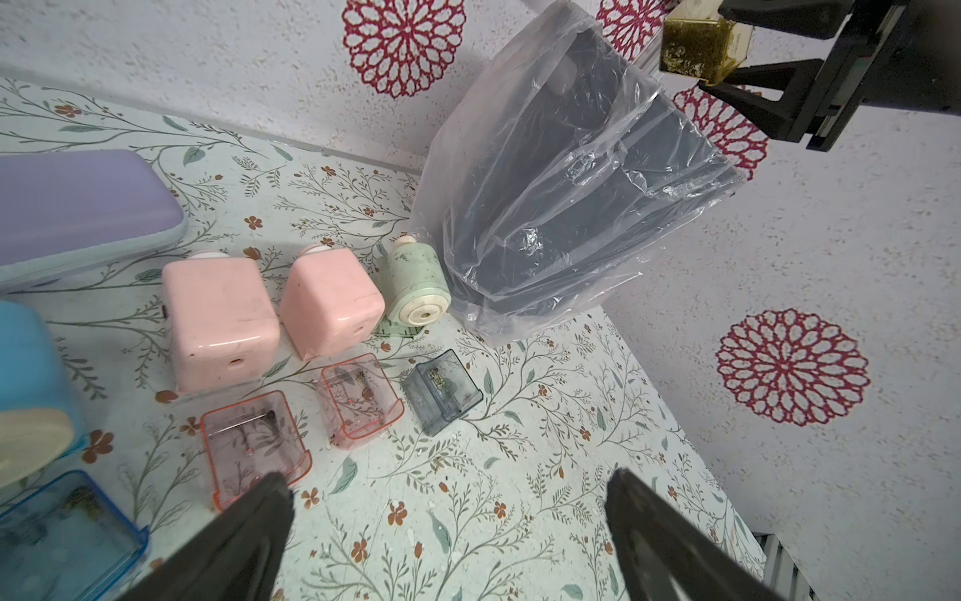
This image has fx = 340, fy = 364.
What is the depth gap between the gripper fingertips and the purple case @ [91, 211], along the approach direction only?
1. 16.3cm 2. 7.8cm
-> 1
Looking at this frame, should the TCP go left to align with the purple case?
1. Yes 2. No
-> 1
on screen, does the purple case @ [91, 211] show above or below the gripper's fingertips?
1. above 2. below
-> 1
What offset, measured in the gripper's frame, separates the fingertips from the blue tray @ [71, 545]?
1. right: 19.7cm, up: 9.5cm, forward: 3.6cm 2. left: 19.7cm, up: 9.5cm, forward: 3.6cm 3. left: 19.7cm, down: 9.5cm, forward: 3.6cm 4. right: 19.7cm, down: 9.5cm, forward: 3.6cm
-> 3
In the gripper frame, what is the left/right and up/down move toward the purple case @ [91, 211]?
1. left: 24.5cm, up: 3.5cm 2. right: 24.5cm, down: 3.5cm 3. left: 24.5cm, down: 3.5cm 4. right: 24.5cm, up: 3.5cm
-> 1
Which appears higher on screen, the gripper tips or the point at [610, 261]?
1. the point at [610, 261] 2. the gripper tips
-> 1
